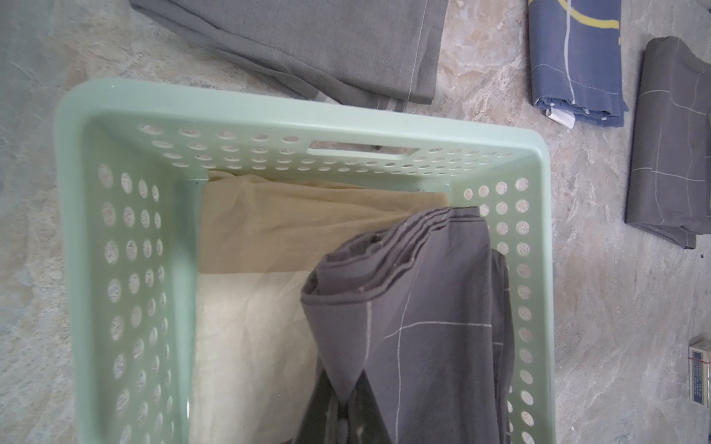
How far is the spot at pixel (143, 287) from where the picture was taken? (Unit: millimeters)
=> Maybe 120 mm.
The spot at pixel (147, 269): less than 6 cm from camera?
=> Nope.
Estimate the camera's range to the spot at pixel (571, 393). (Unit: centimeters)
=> 30.4 cm, roughly.
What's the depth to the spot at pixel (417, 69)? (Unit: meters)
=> I'd say 0.185 m.
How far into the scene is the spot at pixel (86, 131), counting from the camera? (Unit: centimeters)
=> Around 8.8 cm.
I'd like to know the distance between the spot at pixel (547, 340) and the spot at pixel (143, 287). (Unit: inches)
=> Roughly 9.7 in.
